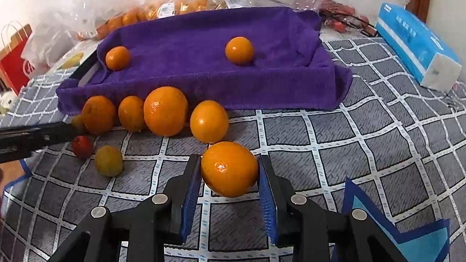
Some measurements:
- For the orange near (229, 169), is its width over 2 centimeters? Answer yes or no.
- yes
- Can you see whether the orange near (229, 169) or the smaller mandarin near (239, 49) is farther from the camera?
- the smaller mandarin
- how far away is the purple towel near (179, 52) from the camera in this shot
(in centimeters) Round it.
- 29 centimeters
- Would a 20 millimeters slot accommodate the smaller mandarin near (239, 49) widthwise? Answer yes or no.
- no
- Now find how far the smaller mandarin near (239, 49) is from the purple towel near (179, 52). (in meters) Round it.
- 0.11 meters
